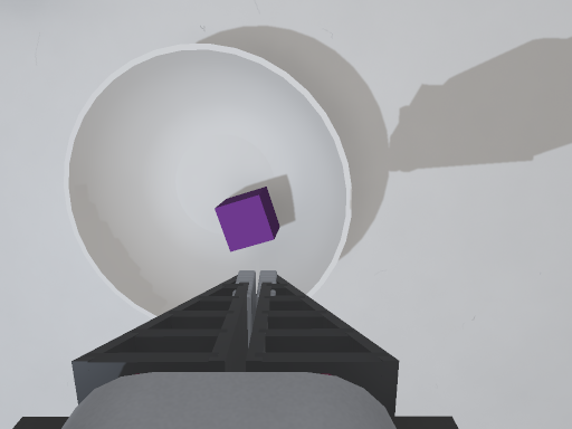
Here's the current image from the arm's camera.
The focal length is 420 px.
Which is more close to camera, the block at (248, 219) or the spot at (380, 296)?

the block at (248, 219)

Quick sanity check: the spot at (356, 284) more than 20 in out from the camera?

no

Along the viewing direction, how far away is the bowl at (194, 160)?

approx. 27.5 cm

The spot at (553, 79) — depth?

approx. 24.4 cm

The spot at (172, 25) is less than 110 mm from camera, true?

no

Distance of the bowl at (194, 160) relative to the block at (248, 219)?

approx. 6.0 cm

